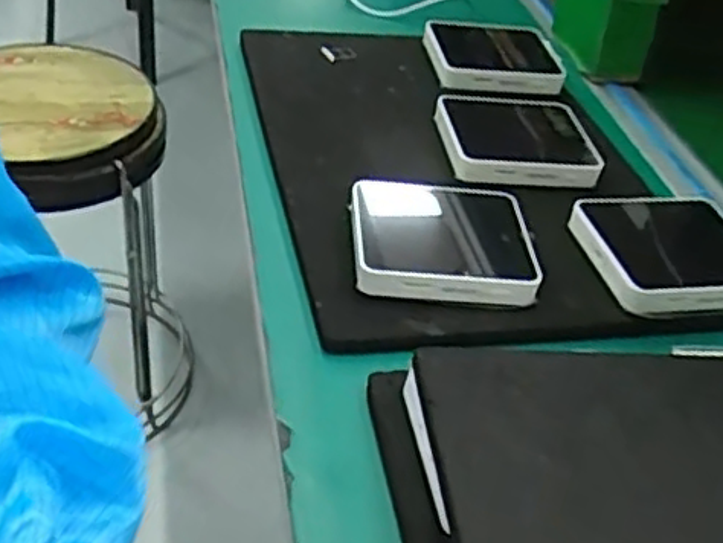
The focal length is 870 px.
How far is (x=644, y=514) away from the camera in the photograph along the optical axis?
0.338 metres

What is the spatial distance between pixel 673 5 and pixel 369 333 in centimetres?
40.8

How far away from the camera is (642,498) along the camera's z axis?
344mm

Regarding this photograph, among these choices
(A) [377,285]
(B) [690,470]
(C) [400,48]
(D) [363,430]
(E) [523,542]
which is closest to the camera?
(E) [523,542]

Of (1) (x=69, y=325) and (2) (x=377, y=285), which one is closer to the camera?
(1) (x=69, y=325)

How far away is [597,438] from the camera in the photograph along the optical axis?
35.9 centimetres

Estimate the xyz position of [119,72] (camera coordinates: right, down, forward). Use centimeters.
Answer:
(-31.5, -25.9, 111.9)

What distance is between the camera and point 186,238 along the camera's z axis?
6.787 ft

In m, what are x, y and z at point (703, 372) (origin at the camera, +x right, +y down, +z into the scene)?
(0.158, 0.046, 0.404)

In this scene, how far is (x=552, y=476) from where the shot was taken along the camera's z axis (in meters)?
0.347

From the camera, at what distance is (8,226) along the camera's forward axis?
14.62 inches

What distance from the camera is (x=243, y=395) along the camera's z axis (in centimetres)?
148.2

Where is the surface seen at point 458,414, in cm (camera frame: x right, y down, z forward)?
(4.0, 5.9, 36.5)

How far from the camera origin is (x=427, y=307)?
0.455m

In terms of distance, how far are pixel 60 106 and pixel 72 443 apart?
84.6 cm

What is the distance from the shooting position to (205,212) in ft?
6.736

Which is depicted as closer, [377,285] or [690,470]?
[690,470]

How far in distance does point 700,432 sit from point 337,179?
0.851ft

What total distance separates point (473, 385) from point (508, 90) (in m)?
0.344

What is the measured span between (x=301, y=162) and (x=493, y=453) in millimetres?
258

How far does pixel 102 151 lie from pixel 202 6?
150.2 cm

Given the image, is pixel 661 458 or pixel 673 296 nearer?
pixel 661 458

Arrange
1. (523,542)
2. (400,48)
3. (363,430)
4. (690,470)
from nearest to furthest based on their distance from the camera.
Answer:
(523,542) < (690,470) < (363,430) < (400,48)
